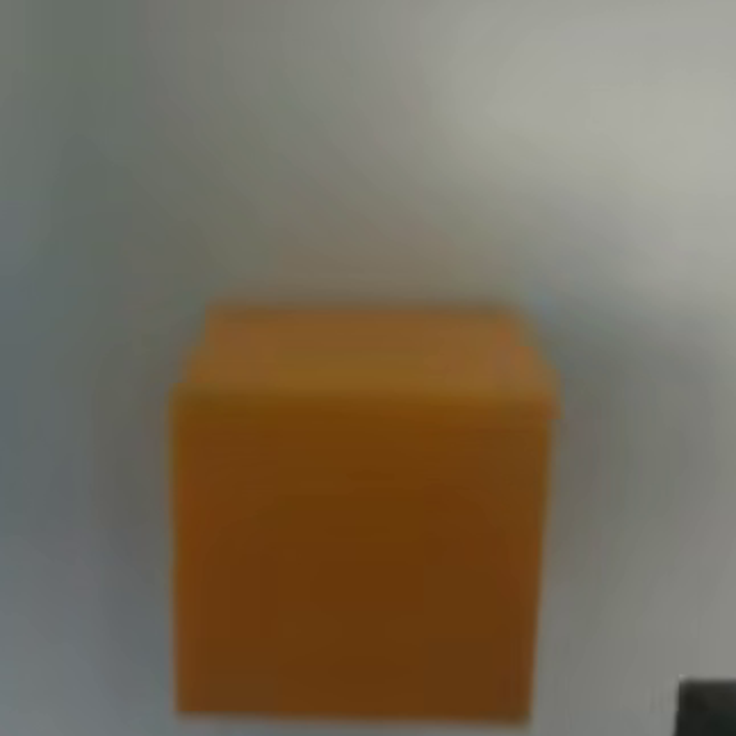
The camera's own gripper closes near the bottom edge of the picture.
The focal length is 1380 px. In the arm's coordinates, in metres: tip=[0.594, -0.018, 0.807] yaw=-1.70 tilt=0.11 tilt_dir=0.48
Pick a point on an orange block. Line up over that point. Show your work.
Orange block: pixel (361, 450)
Where the gripper would land: (333, 610)
Gap right in the image: about 0.003 m
Gap up in the image: about 0.018 m
Image right, in the arm's axes = (cos(yaw), sin(yaw)) = (cos(-1.70), sin(-1.70)) = (-0.129, -0.992)
Image up, in the arm's axes = (-sin(yaw), cos(yaw)) = (0.992, -0.129)
Move = gap right * image right + gap up * image up = 0.003 * (-0.129, -0.992) + 0.018 * (0.992, -0.129) = (0.017, -0.005) m
Goal = tip + move = (0.594, -0.018) + (0.017, -0.005) = (0.611, -0.023) m
Length of the move = sqrt(0.017^2 + (-0.005)^2) = 0.018 m
Lined up before the move (within 0.02 m)? 0.018 < 0.02, so yes
